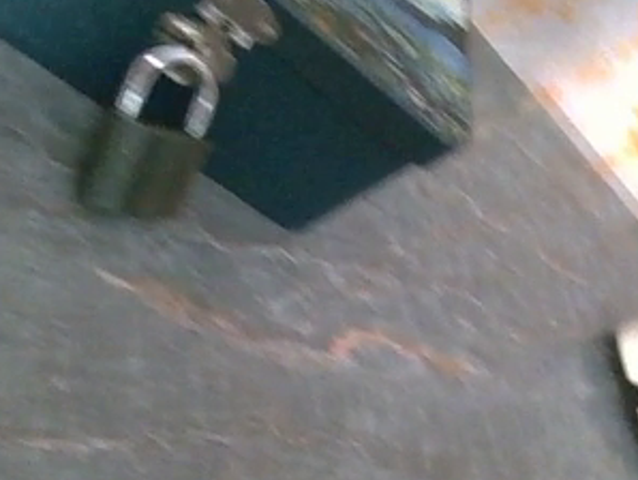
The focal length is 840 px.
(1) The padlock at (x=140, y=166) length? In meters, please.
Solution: I'd guess 0.053 m.
